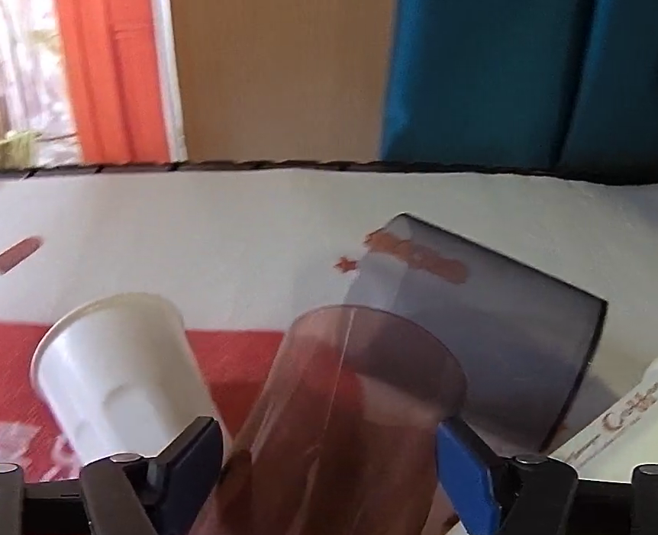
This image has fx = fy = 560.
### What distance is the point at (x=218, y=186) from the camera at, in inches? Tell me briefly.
Roughly 14.4 inches from the viewpoint.

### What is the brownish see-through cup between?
It is between the two gripper fingers.

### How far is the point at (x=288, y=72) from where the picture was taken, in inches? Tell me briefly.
About 19.3 inches.

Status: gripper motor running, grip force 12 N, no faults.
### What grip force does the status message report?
The status message reports a grip force of 12 N.

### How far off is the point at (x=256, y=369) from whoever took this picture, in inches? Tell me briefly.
Roughly 9.9 inches.

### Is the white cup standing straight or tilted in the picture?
Tilted in the picture

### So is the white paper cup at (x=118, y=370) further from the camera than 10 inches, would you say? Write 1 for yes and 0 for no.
0

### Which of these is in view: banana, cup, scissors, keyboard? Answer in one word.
Cup

